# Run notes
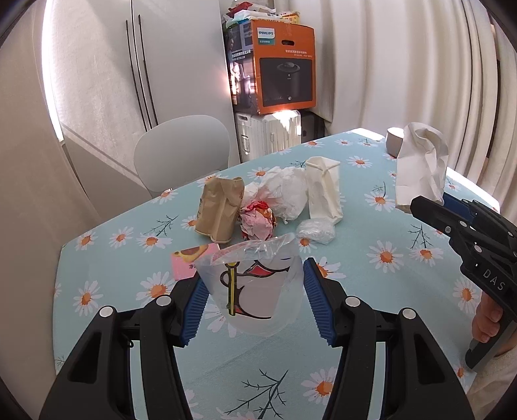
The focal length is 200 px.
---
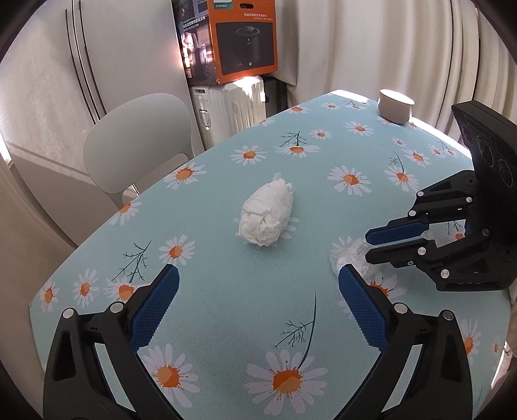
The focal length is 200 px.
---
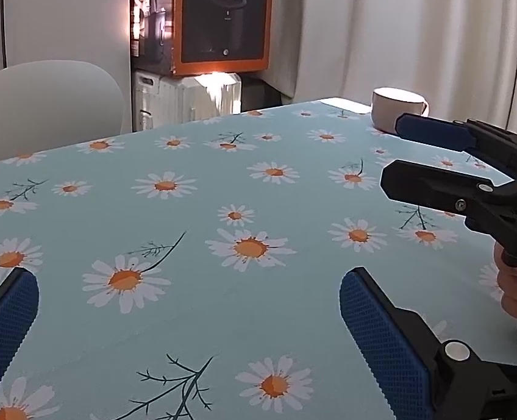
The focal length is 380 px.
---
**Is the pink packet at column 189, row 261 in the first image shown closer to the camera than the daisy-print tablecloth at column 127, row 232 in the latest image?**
yes

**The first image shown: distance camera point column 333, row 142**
21.7 in

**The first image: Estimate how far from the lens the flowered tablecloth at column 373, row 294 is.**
7.7 in

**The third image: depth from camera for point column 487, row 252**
13.0 in

